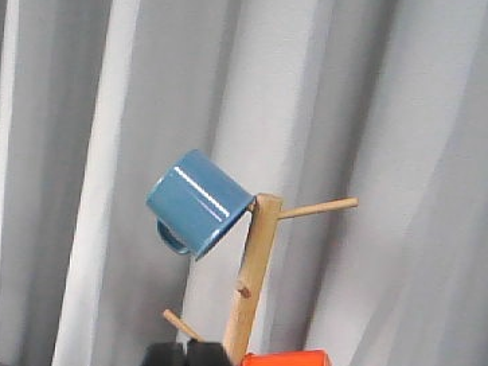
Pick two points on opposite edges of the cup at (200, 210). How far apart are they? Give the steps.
Actual size ~ 7.0 cm
Edges: (164, 174), (223, 233)
Apparent size = sqrt((223 - 164)**2 + (233 - 174)**2) = 83 px
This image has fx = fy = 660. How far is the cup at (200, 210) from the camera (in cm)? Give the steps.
Distance = focal length * actual size / apparent size = 660 * 7.0 / 83 = 55.7 cm
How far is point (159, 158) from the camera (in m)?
0.689
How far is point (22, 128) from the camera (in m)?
0.693
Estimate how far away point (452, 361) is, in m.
0.648
